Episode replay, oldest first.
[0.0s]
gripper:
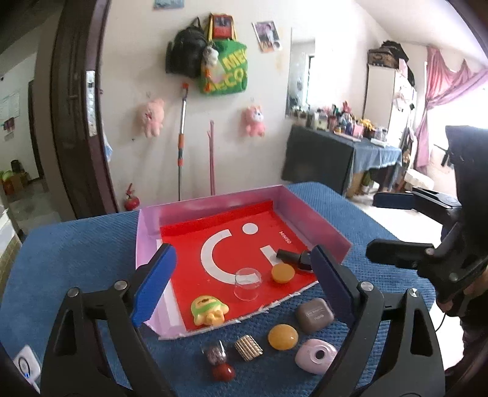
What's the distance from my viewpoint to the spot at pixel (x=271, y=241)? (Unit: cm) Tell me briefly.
About 35.9 cm from the camera.
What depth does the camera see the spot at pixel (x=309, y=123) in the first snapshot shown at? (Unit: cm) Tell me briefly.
Roughly 149.9 cm.
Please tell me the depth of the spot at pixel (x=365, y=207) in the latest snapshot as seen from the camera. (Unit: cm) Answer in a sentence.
Its depth is about 180.7 cm.
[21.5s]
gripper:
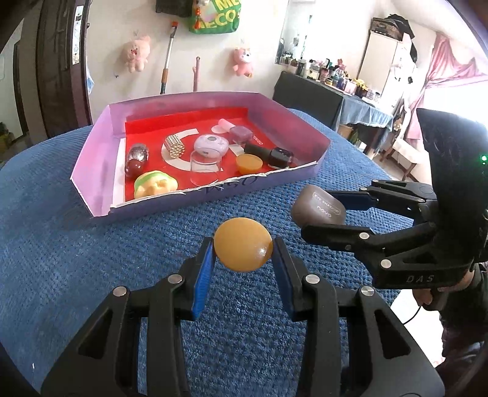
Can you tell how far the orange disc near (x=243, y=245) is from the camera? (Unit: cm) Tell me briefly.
Roughly 11.0 cm.
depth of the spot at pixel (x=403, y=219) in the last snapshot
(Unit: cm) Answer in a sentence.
I'd estimate 24.6 cm.
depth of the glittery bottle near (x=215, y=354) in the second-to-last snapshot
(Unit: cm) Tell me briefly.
Looks like 15.4 cm.
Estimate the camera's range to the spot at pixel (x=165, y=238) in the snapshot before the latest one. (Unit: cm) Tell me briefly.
Around 34.2 cm.
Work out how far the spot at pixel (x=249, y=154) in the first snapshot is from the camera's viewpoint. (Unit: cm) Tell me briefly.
153.1 cm.
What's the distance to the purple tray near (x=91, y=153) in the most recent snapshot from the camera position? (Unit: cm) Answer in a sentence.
That's 17.1 cm.
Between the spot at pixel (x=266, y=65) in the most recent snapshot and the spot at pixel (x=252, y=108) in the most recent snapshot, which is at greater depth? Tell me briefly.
the spot at pixel (x=266, y=65) in the most recent snapshot
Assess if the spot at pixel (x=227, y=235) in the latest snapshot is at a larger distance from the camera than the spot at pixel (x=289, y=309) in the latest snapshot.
yes
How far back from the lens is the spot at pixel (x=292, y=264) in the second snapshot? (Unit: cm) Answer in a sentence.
That's 8.9 cm.
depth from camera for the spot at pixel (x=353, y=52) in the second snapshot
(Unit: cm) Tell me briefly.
Around 143.8 cm.
